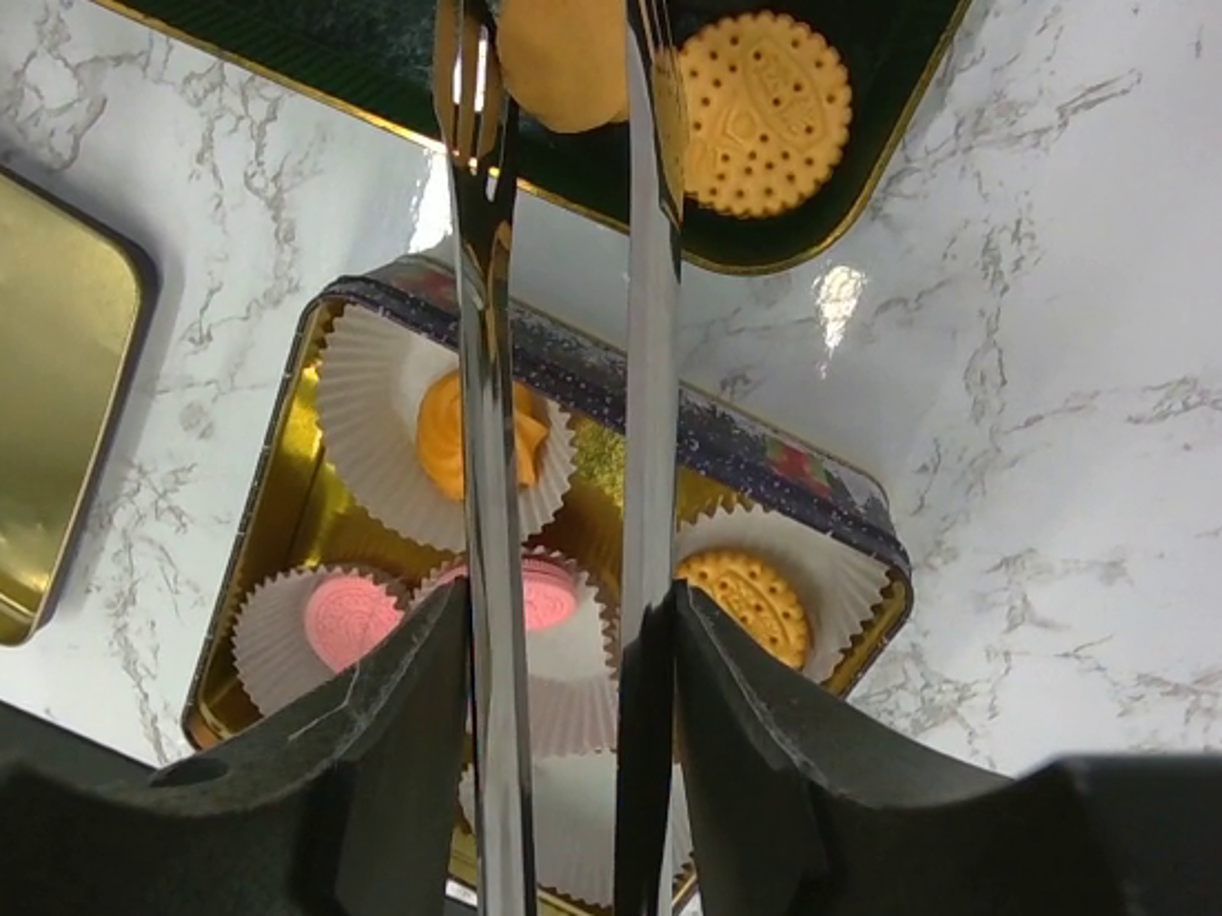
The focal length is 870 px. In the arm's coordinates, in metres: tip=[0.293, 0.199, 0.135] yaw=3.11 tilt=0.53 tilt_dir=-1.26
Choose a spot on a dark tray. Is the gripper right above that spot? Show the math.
Dark tray: at (333, 27)
Where the gripper would land: (650, 414)
Error right in the picture: about -0.087 m
Error up in the picture: about 0.106 m
Picture right, in the arm's axes = (cos(yaw), sin(yaw)) = (cos(3.11), sin(3.11)) = (-1.000, 0.032)
Picture up, in the arm's axes = (-sin(yaw), cos(yaw)) = (-0.032, -1.000)
Move = error right * picture right + error up * picture up = -0.087 * (-1.000, 0.032) + 0.106 * (-0.032, -1.000) = (0.084, -0.109) m
New position = tip + move = (0.293, 0.199) + (0.084, -0.109) = (0.377, 0.090) m
Length of the move = sqrt(0.084^2 + (-0.109)^2) = 0.138 m
Lined up (within 0.02 m)? 0.138 >= 0.02, so no
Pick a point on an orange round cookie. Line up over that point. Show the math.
Orange round cookie: at (768, 87)
Where the gripper would land: (650, 414)
Error right in the picture: about 0.029 m
Error up in the picture: about 0.089 m
Picture right, in the arm's axes = (cos(yaw), sin(yaw)) = (cos(3.11), sin(3.11)) = (-1.000, 0.032)
Picture up, in the arm's axes = (-sin(yaw), cos(yaw)) = (-0.032, -1.000)
Move = error right * picture right + error up * picture up = 0.029 * (-1.000, 0.032) + 0.089 * (-0.032, -1.000) = (-0.032, -0.088) m
New position = tip + move = (0.293, 0.199) + (-0.032, -0.088) = (0.261, 0.111) m
Length of the move = sqrt((-0.032)^2 + (-0.088)^2) = 0.094 m
Already lined up (within 0.02 m)? 0.094 >= 0.02, so no
